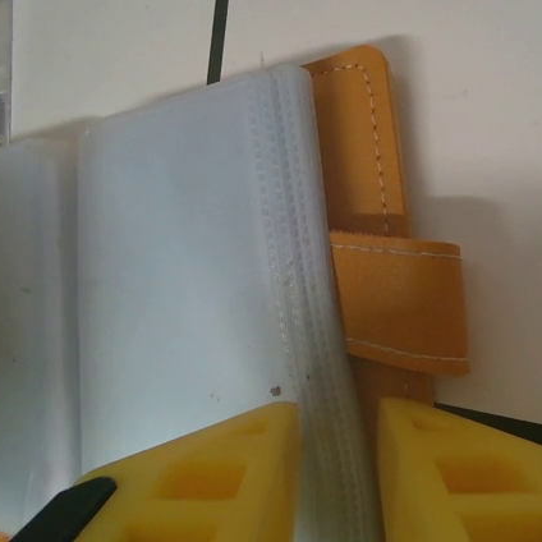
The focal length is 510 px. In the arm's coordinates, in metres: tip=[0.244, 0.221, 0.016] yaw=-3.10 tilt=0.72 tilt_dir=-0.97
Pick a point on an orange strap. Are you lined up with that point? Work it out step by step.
Orange strap: at (399, 299)
Where the gripper would land, going straight down: (340, 426)
Offset right in the picture ≈ 0.014 m
Offset up in the picture ≈ 0.022 m
Picture right, in the arm's axes = (cos(yaw), sin(yaw)) = (cos(-3.10), sin(-3.10)) = (-0.999, -0.042)
Picture up, in the arm's axes = (-sin(yaw), cos(yaw)) = (0.042, -0.999)
Move = offset right × picture right + offset up × picture up = 0.014 × (-0.999, -0.042) + 0.022 × (0.042, -0.999) = (-0.013, -0.023) m
Goal = tip + move = (0.244, 0.221) + (-0.013, -0.023) = (0.231, 0.198) m
Length of the move = √((-0.013)² + (-0.023)²) = 0.026 m
Lined up (within 0.02 m)? 0.026 ≥ 0.02, so no
